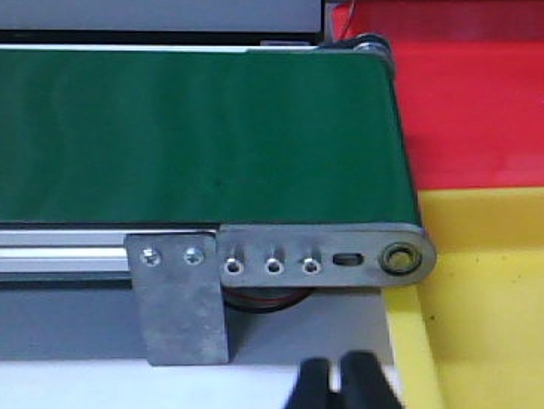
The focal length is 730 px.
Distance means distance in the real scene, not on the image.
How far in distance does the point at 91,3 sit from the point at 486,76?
0.967 feet

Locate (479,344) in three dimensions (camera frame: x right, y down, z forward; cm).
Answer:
(8.8, 6.0, 30.6)

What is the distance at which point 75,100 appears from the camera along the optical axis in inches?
13.84

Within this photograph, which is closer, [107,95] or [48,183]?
[48,183]

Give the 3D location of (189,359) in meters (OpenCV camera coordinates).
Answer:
(-0.034, 0.064, 0.305)

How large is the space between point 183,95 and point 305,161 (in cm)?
8.2

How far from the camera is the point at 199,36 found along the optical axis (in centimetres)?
57.5

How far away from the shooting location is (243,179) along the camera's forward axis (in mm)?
295

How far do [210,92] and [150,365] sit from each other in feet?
0.427

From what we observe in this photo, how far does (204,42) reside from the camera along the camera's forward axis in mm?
577

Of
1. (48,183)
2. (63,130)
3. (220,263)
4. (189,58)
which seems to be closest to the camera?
(220,263)

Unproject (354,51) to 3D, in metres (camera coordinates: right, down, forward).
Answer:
(0.044, -0.082, 0.389)

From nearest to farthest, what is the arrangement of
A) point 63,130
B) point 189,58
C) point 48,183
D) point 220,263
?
point 220,263 < point 48,183 < point 63,130 < point 189,58

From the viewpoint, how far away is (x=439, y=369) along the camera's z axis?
11.66 inches

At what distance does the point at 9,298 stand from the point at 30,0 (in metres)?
0.293

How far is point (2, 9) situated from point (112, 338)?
34.2cm

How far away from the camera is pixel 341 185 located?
28.9 cm

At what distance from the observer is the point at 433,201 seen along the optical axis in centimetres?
34.8

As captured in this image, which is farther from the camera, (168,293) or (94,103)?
(94,103)

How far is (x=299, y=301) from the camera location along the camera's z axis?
1.098 ft

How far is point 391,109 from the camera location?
341 millimetres

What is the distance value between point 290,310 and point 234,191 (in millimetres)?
71
